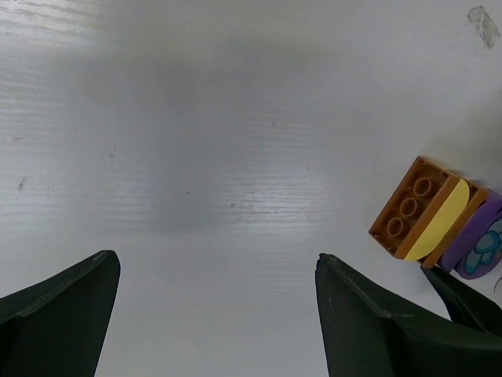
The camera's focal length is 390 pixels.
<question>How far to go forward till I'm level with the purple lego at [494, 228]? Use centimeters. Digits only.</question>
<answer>8.5</answer>
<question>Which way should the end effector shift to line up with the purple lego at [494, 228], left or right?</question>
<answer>right</answer>
